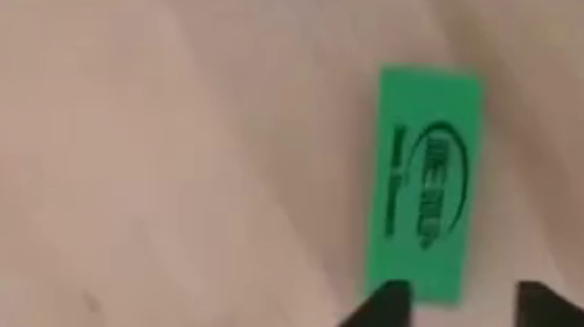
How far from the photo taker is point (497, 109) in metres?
0.131

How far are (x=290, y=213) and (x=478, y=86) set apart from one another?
0.048 meters

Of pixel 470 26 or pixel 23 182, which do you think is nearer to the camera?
pixel 470 26

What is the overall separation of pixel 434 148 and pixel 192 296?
0.211 feet

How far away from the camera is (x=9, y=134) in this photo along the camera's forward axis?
0.519 ft

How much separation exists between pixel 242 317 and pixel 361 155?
0.046m

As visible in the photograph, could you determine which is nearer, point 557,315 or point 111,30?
point 557,315

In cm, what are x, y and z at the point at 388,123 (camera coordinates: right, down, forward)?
(1.9, -0.8, 13.0)

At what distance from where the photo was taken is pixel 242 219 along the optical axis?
0.488 ft

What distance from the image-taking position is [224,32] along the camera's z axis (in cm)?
14.2

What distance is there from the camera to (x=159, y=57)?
14.7 cm

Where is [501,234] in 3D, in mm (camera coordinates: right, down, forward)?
(43, 15, 135)

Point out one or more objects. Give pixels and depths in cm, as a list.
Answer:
- green eraser [426, 182]: 13.1 cm

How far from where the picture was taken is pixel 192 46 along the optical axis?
0.144 meters

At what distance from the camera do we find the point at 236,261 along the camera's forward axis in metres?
0.151

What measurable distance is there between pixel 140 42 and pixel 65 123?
25 mm

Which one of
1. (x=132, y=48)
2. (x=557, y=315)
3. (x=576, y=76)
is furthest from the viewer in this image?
(x=132, y=48)

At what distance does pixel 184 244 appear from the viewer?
0.502ft
